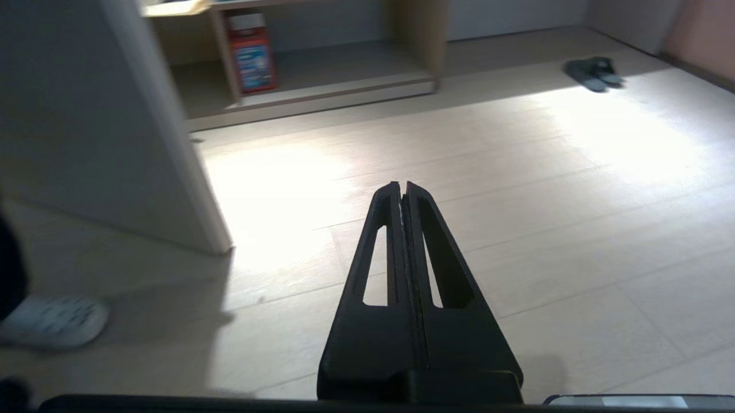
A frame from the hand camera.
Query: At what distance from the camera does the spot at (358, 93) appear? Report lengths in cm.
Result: ~149.6 centimetres
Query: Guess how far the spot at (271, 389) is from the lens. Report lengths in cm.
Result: ~72.1 centimetres
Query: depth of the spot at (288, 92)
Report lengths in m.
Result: ~1.468 metres
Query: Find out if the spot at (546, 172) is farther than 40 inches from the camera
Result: Yes
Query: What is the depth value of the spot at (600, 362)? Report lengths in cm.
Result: ~74.9 centimetres
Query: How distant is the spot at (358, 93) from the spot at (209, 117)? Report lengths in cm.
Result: ~57.5 centimetres
